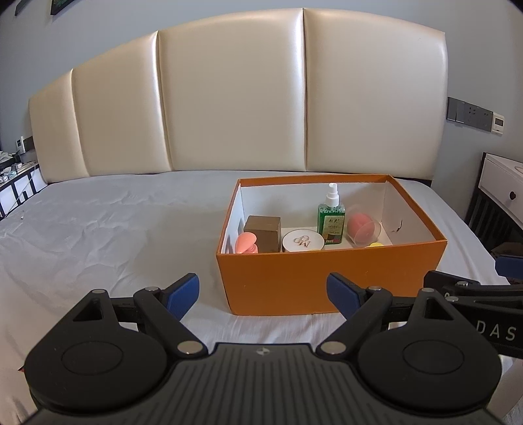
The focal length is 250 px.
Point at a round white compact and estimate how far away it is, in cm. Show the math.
Location: (303, 240)
Opposite edges: (282, 241), (323, 238)
Size in the image = sqrt((323 - 282)^2 + (241 - 238)^2) = 41 px
Real size: about 7.0 cm
Depth = focal length * real size / size in the image = 250 * 7.0 / 41 = 42.7 cm
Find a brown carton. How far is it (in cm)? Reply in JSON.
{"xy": [265, 229], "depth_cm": 39.1}
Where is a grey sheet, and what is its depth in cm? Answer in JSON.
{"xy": [98, 235], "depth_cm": 50.0}
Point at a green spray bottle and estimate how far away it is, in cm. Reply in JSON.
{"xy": [331, 221], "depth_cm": 40.3}
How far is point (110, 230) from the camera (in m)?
0.517
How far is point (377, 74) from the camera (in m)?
0.535
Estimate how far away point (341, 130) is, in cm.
64.6
